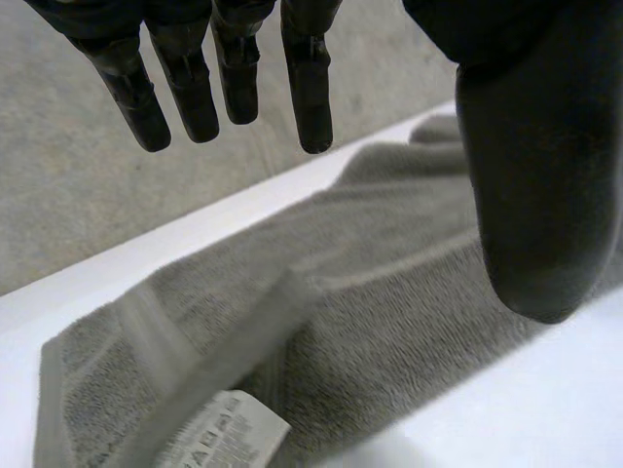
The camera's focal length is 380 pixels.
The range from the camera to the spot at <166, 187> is 0.621 m.
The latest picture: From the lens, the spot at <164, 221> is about 0.630 m away.
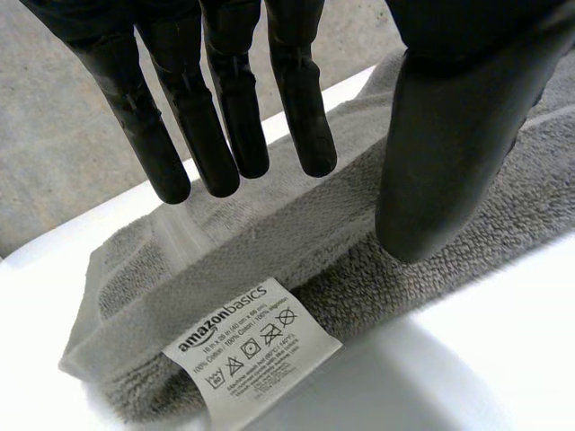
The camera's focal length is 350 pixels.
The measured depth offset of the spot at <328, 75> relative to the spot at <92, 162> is 0.089 m.
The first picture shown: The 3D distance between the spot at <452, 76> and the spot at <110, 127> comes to 0.706 m.
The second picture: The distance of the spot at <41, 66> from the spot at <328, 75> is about 0.461 m.
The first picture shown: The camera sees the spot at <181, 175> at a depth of 0.627 m.
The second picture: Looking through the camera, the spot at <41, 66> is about 0.508 m away.
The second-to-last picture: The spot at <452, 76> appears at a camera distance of 0.852 m.
